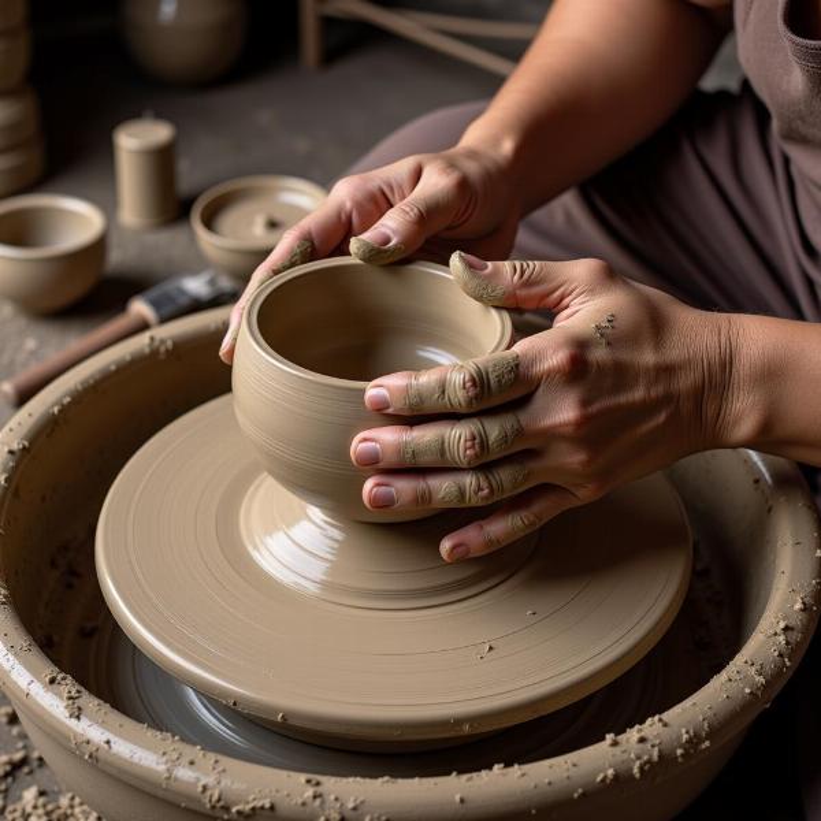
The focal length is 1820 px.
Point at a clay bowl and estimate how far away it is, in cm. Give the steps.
Position in the image: (340, 361)
Edges: (257, 454), (438, 266)
Span in pixels = sqrt((438 - 257)^2 + (454 - 266)^2) = 261 px
Actual span: about 12.2 cm
Distance from the camera = focal length * actual span / span in pixels = 1820 * 12.2 / 261 = 85.1 cm
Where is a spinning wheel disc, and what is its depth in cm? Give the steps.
Position in the image: (375, 597)
Edges: (96, 560), (662, 630)
Span in pixels = sqrt((662 - 96)^2 + (630 - 560)^2) = 570 px
Actual span: about 25.7 cm
Distance from the camera = focal length * actual span / span in pixels = 1820 * 25.7 / 570 = 82.1 cm
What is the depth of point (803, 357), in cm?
82.2
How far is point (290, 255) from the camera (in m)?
0.881
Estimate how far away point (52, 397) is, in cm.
92.2
